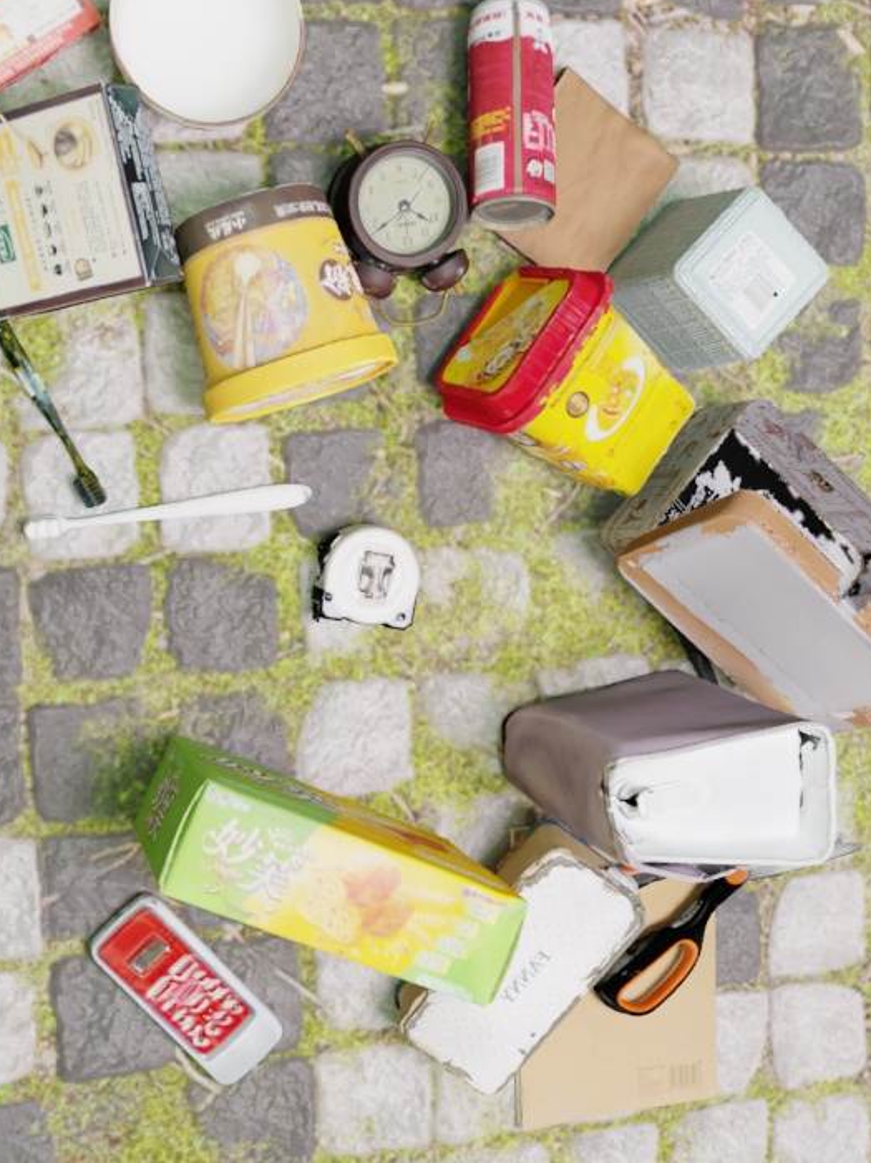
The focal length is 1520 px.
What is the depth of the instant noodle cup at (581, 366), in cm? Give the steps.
Edge pixels: (476, 311), (673, 440)
Real span ≈ 14.8 cm
Apparent span = √((673 - 476)² + (440 - 311)²) = 235 px
Depth = focal length · real span / apparent span = 1520 · 14.8 / 235 = 95.7 cm
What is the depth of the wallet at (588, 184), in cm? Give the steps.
Edge pixels: (623, 113), (525, 258)
Real span ≈ 11.3 cm
Apparent span = √((623 - 525)² + (258 - 113)²) = 175 px
Depth = focal length · real span / apparent span = 1520 · 11.3 / 175 = 98.1 cm
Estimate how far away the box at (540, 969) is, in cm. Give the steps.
Edge pixels: (600, 857), (452, 1070)
Real span ≈ 16.8 cm
Apparent span = √((600 - 452)² + (1070 - 857)²) = 259 px
Depth = focal length · real span / apparent span = 1520 · 16.8 / 259 = 98.6 cm
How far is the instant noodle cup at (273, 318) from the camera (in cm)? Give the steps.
Edge pixels: (248, 192), (308, 403)
Real span ≈ 13.0 cm
Apparent span = √((308 - 248)² + (403 - 192)²) = 219 px
Depth = focal length · real span / apparent span = 1520 · 13.0 / 219 = 90.2 cm
